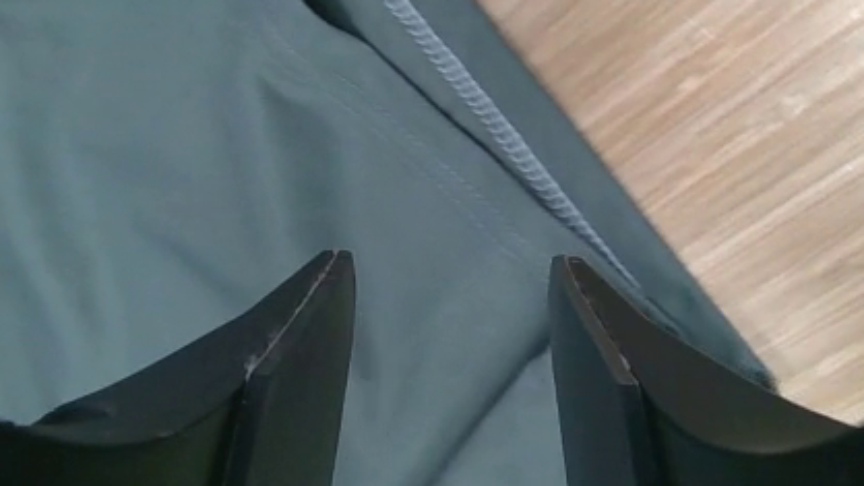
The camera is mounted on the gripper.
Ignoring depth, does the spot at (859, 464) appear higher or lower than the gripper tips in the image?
The spot at (859, 464) is lower in the image.
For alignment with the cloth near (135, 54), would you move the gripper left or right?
It's left for the cloth near (135, 54).
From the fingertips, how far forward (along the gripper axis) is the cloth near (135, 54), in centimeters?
Roughly 11.2 cm.
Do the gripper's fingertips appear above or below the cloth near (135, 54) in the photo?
In the photo, the gripper's fingertips are below the cloth near (135, 54).
